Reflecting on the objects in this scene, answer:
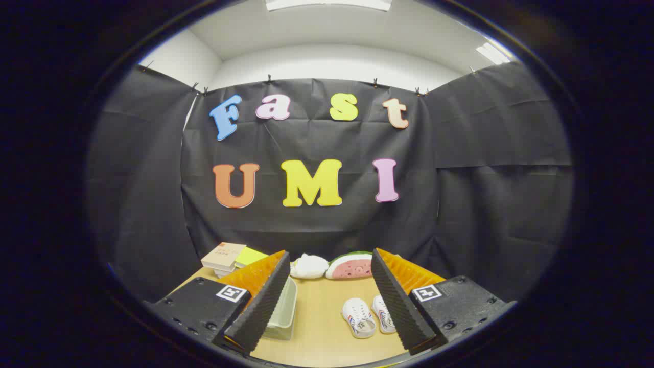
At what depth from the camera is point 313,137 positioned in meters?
0.941

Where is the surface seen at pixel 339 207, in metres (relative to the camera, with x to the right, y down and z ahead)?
(0.043, 0.125, 0.974)

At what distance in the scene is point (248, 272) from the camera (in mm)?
98

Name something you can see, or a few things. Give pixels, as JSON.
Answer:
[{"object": "table", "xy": [317, 337]}, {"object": "plastic box", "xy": [281, 312]}]

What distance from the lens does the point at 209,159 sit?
2.801 feet

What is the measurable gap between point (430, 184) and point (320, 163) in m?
0.764

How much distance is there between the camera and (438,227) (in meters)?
0.977

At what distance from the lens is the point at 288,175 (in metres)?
0.938

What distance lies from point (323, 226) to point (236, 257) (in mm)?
542

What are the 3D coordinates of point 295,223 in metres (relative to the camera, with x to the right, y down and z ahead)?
(-0.217, 0.232, 0.941)

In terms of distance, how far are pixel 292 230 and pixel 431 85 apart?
183.0 cm

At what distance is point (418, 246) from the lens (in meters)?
0.999

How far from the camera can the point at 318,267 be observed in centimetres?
65.9

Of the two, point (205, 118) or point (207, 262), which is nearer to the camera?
point (207, 262)

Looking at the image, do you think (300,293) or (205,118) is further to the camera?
(205,118)

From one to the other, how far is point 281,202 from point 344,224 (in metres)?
0.400

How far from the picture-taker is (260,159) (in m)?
0.917
